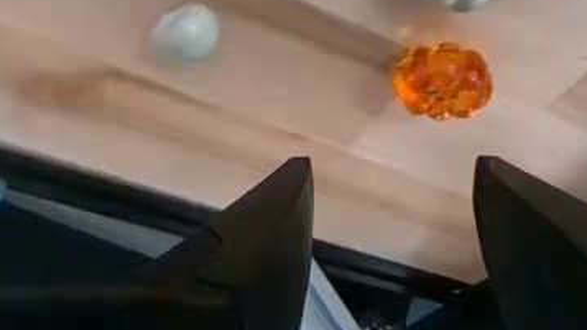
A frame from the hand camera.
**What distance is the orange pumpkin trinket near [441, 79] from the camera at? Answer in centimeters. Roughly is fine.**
Depth: 12 cm.

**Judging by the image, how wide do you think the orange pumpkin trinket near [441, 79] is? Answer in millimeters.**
Around 23 mm, I'd say.

